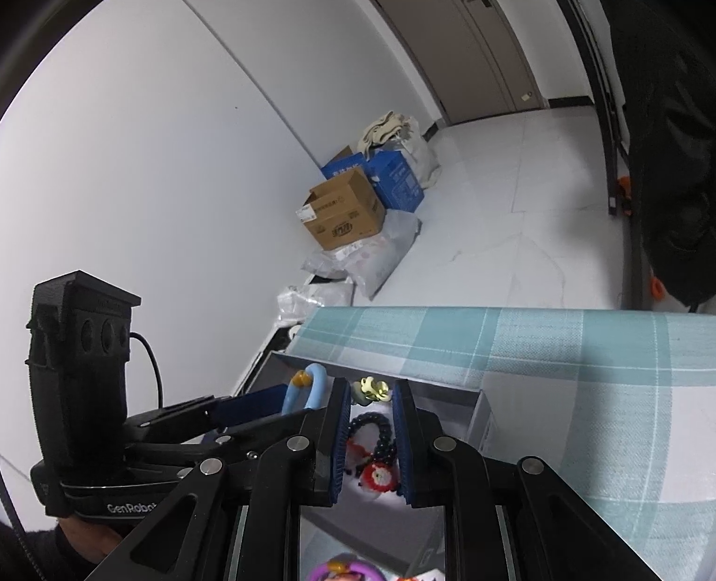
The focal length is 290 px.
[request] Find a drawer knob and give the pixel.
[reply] This photo doesn't show any drawer knob.
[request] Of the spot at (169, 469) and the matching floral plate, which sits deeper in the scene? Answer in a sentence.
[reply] I'd need a view that shows the matching floral plate, and this one doesn't.
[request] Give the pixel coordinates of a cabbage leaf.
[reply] I can't answer that: there isn't a cabbage leaf in the photo.
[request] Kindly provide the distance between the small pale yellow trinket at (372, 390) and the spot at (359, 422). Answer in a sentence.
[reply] The Euclidean distance from the small pale yellow trinket at (372, 390) to the spot at (359, 422) measures 10.4cm.
